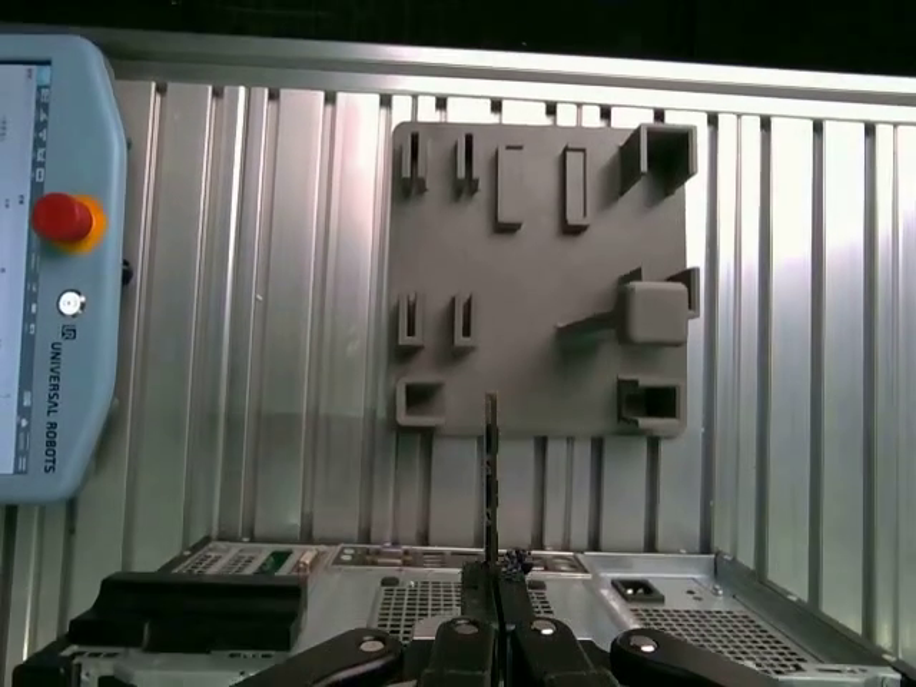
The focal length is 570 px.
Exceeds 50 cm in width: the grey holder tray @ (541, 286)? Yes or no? no
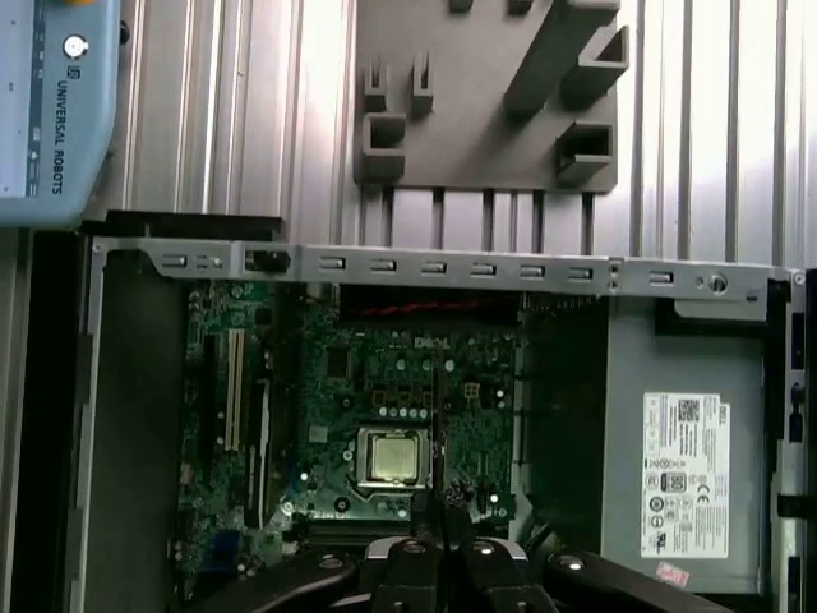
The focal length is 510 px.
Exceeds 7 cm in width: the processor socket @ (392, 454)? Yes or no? no
